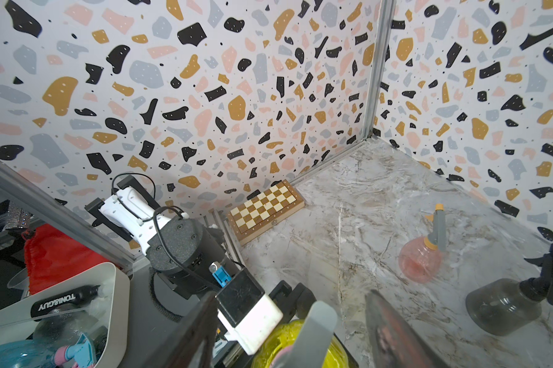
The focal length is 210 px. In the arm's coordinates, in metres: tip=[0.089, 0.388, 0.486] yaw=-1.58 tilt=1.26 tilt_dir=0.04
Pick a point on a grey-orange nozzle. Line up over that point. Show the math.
Grey-orange nozzle: pixel (437, 227)
Spot straight below the gripper: (298, 316)
Offset right in the picture ≈ 0.258 m
Offset up in the picture ≈ 0.215 m
Picture right, in the arm's axes = (cos(yaw), sin(yaw)) = (cos(-1.58), sin(-1.58)) = (-0.009, -1.000)
Picture up, in the arm's axes = (-sin(yaw), cos(yaw)) = (1.000, -0.009)
Move = offset right × picture right + offset up × picture up = 0.258 × (-0.009, -1.000) + 0.215 × (1.000, -0.009) = (0.213, -0.260) m
Goal = tip + move = (0.089, 0.388) + (0.213, -0.260) = (0.302, 0.128) m
Distance to move = √(0.213² + (-0.260)²) = 0.336 m
Lined up before moving (within 0.02 m)? 0.336 ≥ 0.02, so no
